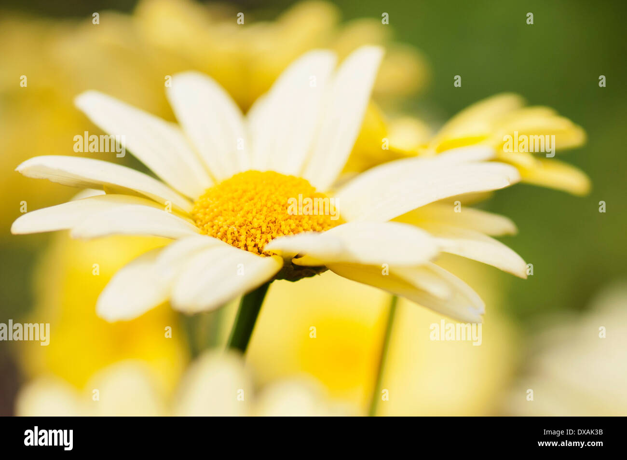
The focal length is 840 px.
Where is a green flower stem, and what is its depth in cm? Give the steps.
Pixel: (383, 357)
Edge pixels: (372, 416), (394, 296)
Size in the image = √((394 - 372)² + (416 - 296)²) = 122 px
True size ≈ 1.5 cm
Distance from the camera = focal length × true size / size in the image = 840 × 1.5 / 122 = 10.3 cm
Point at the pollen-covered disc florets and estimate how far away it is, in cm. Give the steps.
Pixel: (262, 209)
Edge pixels: (192, 212), (333, 206)
Size in the image = √((333 - 192)² + (212 - 206)²) = 141 px
True size ≈ 1.7 cm
Distance from the camera = focal length × true size / size in the image = 840 × 1.7 / 141 = 10.1 cm
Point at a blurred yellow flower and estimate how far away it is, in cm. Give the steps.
Pixel: (188, 397)
Edge pixels: (18, 397), (349, 405)
Size in the image = √((349 - 18)² + (405 - 397)²) = 331 px
True size ≈ 3.6 cm
Distance from the camera = focal length × true size / size in the image = 840 × 3.6 / 331 = 9.1 cm
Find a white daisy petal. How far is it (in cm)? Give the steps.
Pixel: (417, 186)
Edge pixels: (335, 201), (514, 168)
Size in the image = √((514 - 335)² + (201 - 168)²) = 182 px
True size ≈ 2.2 cm
Distance from the camera = focal length × true size / size in the image = 840 × 2.2 / 182 = 10.2 cm
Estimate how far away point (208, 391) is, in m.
0.09
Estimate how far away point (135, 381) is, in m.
0.09
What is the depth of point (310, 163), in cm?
11.6
